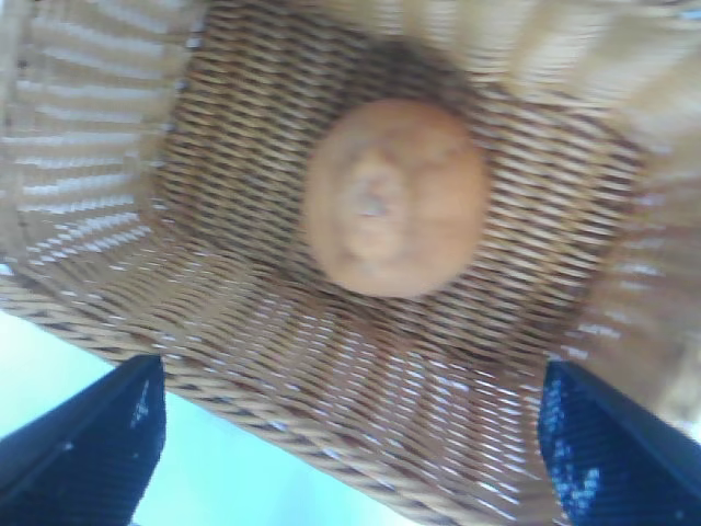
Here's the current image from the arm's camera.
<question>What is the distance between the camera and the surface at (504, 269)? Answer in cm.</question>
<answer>26.3</answer>
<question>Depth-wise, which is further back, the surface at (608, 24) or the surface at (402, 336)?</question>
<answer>surface at (402, 336)</answer>
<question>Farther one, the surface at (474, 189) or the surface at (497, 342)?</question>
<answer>surface at (497, 342)</answer>
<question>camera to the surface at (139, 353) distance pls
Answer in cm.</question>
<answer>22.4</answer>
